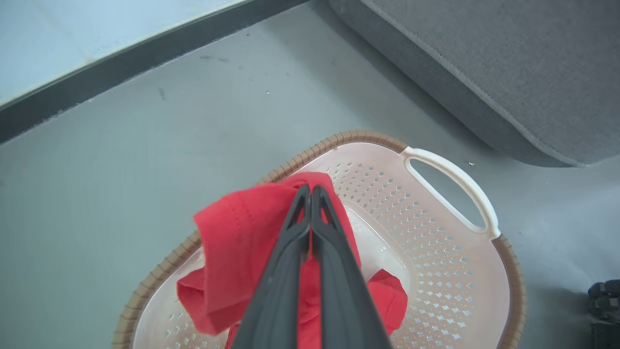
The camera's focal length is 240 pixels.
the point at (188, 168) to the basket at pixel (514, 272) straight line: 41.0cm.
distance the point at (463, 236) to the point at (347, 69): 38.0cm.
d_depth(the point at (463, 236), the basket at pixel (514, 272)): 3.8cm.
nearest pick (the point at (347, 69), the point at (497, 261)): The point at (497, 261).
sensor-to-point at (395, 55) distance: 40.3cm.
the point at (111, 234) depth: 30.9cm.
spatial distance the point at (216, 88) to the point at (395, 55): 31.7cm.
